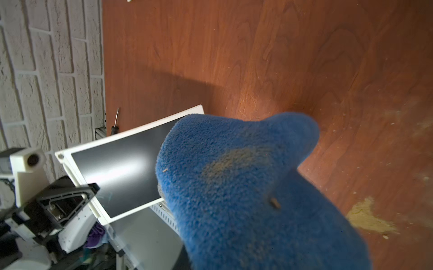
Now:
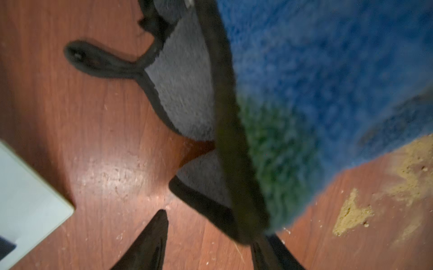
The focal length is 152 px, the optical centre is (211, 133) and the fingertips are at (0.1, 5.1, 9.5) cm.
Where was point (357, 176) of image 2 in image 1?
[373, 188]
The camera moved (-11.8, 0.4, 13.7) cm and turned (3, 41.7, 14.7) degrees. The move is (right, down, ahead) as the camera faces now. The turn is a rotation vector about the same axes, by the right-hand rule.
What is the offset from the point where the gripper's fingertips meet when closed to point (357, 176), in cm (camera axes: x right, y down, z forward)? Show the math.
Match in image 1: (373, 188)
Lens distortion: small
Corrected for the turn = (373, 188) rotated by (-3, -41.7, -14.7) degrees = (232, 160)
Parallax in x = 232 - 357 = -125 px
Pixels from centre = 232 - 211 = 21 px
Depth = (focal length * move right - pixels from centre * move ahead) / parallax = (152 * (-11.8) - 21 * 13.7) / (-125) = (-1793.6 - 287.7) / (-125) = -2081.3 / (-125) = 16.7 cm
Right of the camera: about 16.1 cm
Down from the camera: about 4.4 cm
Offset = (right, down, depth) - fingertips = (16.1, 4.4, 16.7) - (0.1, 5.1, 9.5) = (16.0, -0.7, 7.2) cm
Is that point where the fingertips would close? no
